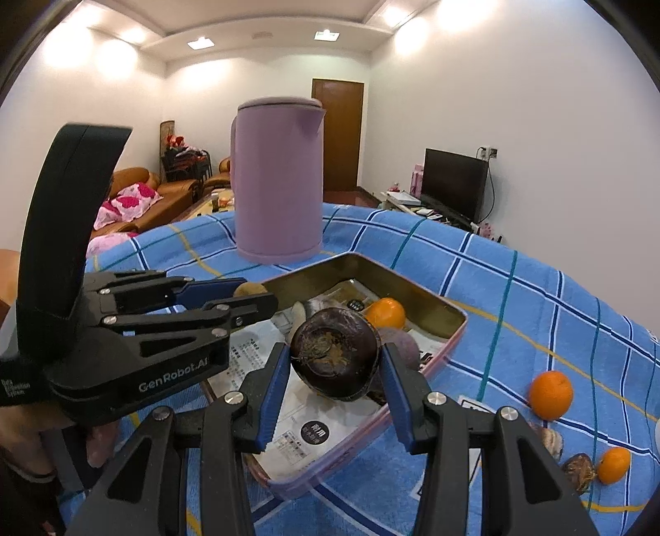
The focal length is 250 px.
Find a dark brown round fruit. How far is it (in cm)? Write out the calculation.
Location: (335, 349)
Edges: (294, 334), (376, 369)
Span in pixels = sqrt((376 - 294)^2 + (369 - 334)^2) = 89 px
True span ≈ 4.2 cm
Distance = focal length * true span / span in pixels = 250 * 4.2 / 89 = 11.8 cm
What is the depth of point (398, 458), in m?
0.134
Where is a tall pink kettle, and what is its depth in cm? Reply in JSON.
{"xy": [276, 132], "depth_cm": 26.2}
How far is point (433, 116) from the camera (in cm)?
189.8
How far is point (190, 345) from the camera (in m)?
0.086
